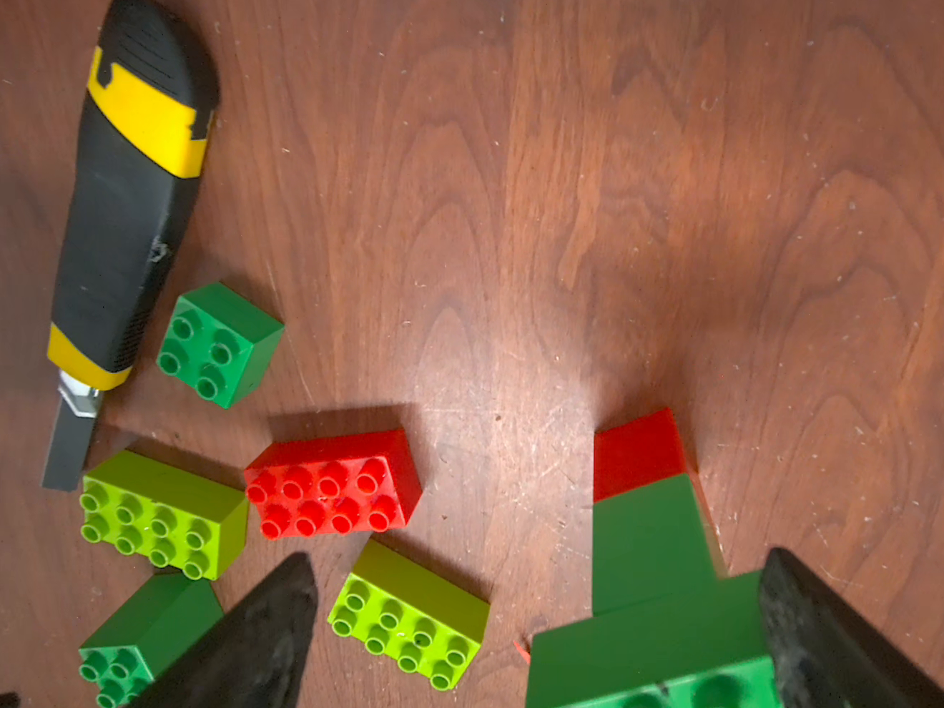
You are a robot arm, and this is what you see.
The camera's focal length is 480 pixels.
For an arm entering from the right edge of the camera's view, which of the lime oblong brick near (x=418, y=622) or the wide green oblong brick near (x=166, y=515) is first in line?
The lime oblong brick
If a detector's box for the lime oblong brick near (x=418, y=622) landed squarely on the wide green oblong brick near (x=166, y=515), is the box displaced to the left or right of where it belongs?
Left
